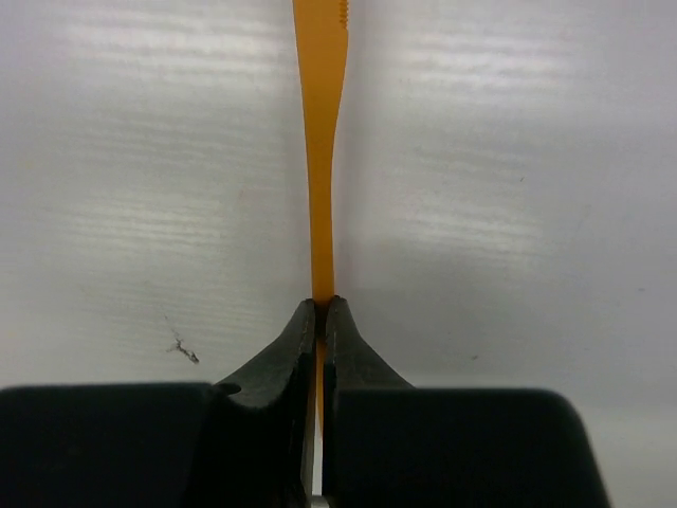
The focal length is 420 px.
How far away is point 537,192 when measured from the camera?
15.2 cm

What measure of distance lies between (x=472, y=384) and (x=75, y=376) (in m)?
0.17

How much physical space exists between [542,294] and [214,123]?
0.455ft

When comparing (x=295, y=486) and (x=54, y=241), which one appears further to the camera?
(x=54, y=241)

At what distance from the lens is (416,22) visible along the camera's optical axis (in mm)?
135

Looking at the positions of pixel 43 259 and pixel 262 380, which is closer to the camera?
pixel 262 380

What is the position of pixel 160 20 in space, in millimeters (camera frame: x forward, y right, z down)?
(135, -59, -77)

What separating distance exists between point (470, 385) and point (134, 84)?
172 millimetres

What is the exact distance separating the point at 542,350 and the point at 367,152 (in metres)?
0.11

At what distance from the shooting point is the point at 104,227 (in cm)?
15.5

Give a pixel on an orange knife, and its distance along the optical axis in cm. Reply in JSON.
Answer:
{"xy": [317, 159], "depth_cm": 13.3}

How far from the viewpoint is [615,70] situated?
0.459 ft

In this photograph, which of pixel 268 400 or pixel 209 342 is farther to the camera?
pixel 209 342

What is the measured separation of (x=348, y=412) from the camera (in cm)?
3.3

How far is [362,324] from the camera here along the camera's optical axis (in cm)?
16.7

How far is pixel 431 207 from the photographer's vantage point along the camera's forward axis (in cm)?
15.3

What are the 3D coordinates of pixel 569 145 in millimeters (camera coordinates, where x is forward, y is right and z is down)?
(147, 81, -40)

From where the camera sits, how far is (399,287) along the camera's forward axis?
16.2 cm
